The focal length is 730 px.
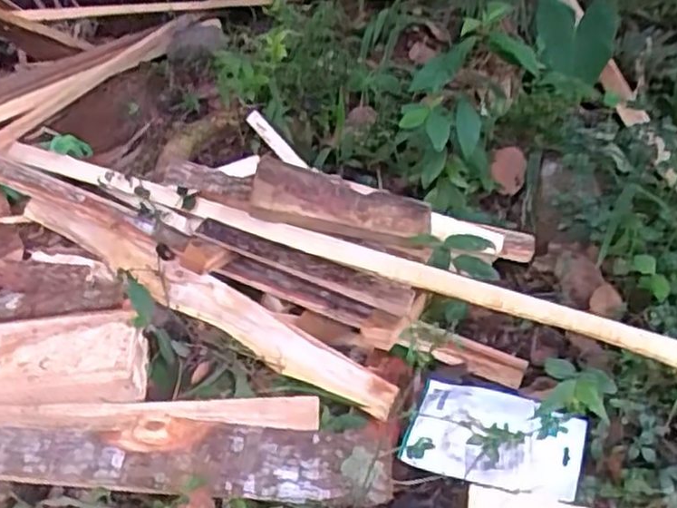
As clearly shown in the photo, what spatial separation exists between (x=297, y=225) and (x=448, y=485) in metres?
0.36

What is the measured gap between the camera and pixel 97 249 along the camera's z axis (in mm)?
1063

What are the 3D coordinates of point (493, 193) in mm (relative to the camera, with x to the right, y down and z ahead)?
(242, -94, 1136)

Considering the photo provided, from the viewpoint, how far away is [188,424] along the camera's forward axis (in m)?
0.83

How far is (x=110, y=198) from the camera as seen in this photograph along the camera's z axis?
1.09 metres

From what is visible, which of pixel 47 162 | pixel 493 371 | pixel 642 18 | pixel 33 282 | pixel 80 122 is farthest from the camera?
pixel 642 18

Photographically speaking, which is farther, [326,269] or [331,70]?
[331,70]

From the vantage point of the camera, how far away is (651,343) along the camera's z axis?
27.36 inches

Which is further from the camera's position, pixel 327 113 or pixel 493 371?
pixel 327 113

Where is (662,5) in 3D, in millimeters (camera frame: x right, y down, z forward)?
(802, -613, 1804)

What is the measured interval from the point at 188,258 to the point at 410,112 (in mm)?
367

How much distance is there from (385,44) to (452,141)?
1.630ft

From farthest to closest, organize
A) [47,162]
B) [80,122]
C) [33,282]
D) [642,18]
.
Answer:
[642,18], [80,122], [47,162], [33,282]

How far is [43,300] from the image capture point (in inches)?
38.75

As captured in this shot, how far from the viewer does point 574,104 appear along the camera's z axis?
1.21 metres

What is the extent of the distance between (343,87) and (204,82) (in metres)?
0.30

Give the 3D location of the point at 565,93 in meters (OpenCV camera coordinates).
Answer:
(0.371, -0.261, 1.189)

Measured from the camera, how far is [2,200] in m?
1.20

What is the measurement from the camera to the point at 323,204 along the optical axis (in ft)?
3.03

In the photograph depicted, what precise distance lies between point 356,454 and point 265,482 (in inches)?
4.14

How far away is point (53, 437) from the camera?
31.60 inches

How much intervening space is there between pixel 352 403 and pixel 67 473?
32.3cm

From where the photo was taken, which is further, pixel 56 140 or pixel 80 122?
pixel 80 122
